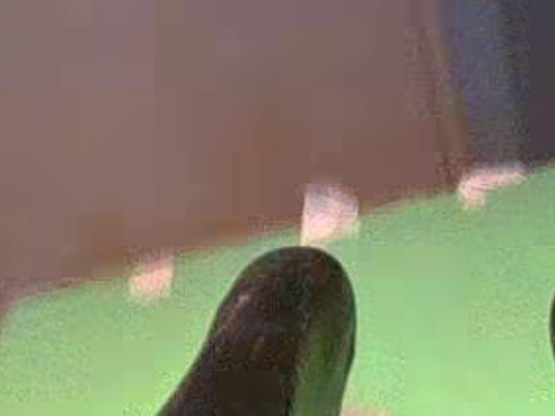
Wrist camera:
[request] Is the gap between the camera and the point at (432, 377) smaller than 30 cm? Reply YES or NO.
[reply] NO
[request] which of the point at (413, 407) and the point at (200, 366) does the camera see from farther away
[reply] the point at (413, 407)
[request] Where along the depth axis is the point at (438, 350), counting from the camera? Use cm. Round it.
[reply] approx. 43 cm
[request] Estimate the camera's range to the point at (256, 299). Use cm. Round it.
[reply] approx. 9 cm
